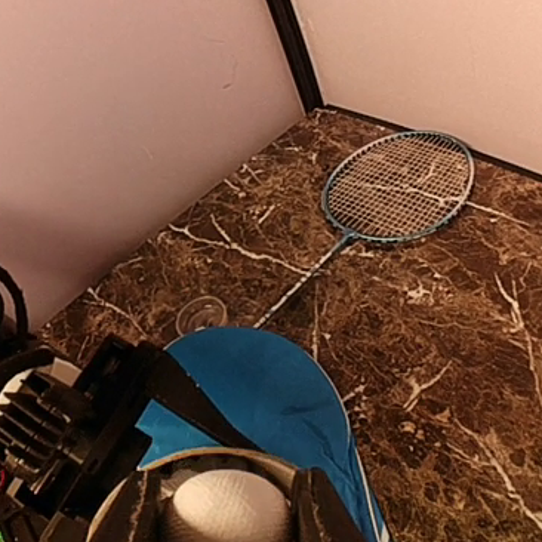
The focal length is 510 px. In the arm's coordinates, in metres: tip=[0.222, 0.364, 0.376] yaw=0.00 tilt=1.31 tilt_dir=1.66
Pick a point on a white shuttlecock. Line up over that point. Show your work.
White shuttlecock: pixel (225, 524)
Where the gripper would land: (226, 492)
Error right in the picture ≈ 0.003 m
Error up in the picture ≈ -0.010 m
Picture right, in the arm's axes = (cos(yaw), sin(yaw)) = (cos(0.00), sin(0.00)) = (1.000, 0.000)
Picture up, in the arm's axes = (-sin(yaw), cos(yaw)) = (0.000, 1.000)
Move = error right × picture right + error up × picture up = 0.003 × (1.000, 0.000) + (-0.010) × (0.000, 1.000) = (0.003, -0.010) m
Goal = tip + move = (0.222, 0.364) + (0.003, -0.010) = (0.225, 0.354) m
Distance to move = √(0.003² + (-0.010)²) = 0.010 m
Lined up before the move (within 0.02 m)? 0.010 < 0.02, so yes
